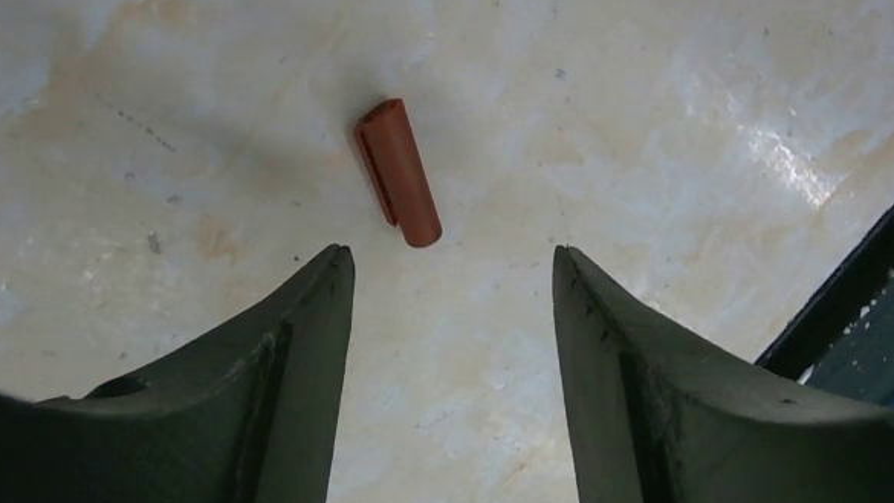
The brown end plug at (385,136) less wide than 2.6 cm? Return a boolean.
True

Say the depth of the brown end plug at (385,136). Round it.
Approx. 17 cm

